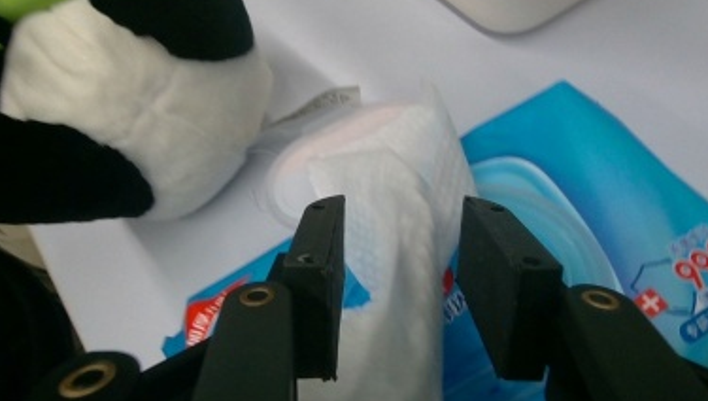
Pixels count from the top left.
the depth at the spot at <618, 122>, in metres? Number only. 0.154
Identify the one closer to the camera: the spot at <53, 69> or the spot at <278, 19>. spot at <53, 69>
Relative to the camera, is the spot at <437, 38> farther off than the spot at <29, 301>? no
